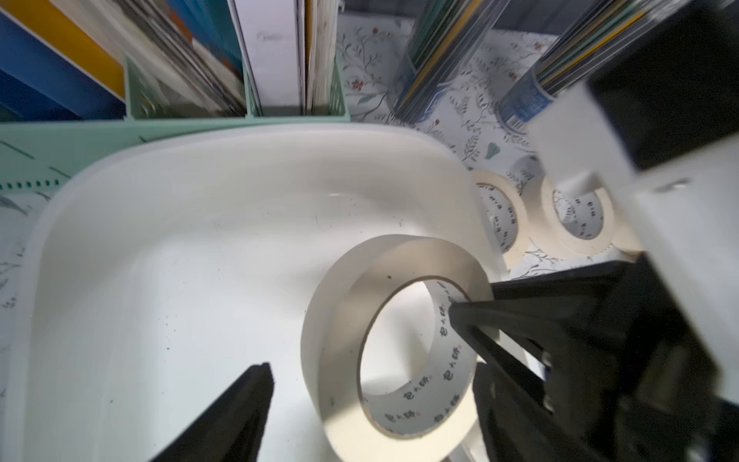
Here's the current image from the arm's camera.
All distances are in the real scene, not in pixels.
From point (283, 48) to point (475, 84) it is 299 mm.
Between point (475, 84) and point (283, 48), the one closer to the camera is point (283, 48).
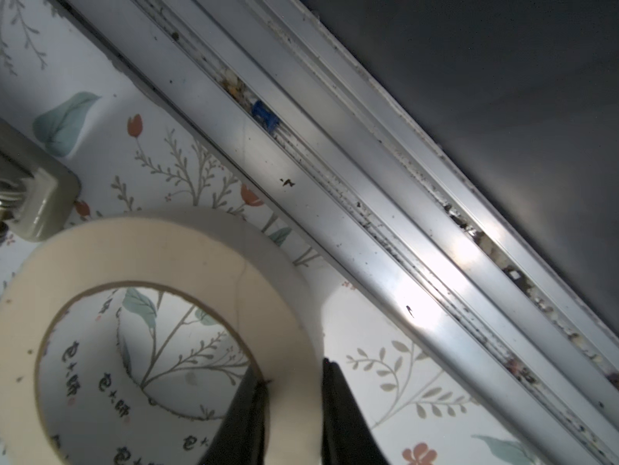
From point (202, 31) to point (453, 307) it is 174 mm.
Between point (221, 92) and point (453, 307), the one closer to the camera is point (221, 92).
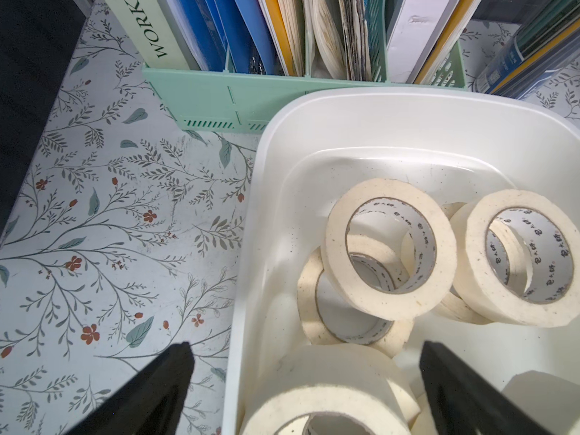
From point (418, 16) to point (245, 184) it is 239 mm.
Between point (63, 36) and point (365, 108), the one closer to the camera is point (365, 108).
